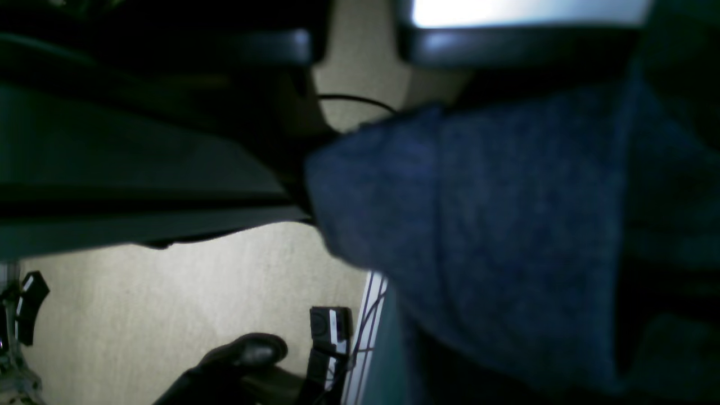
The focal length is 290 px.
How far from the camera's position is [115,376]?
2.577 ft

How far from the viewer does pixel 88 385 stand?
2.627 ft
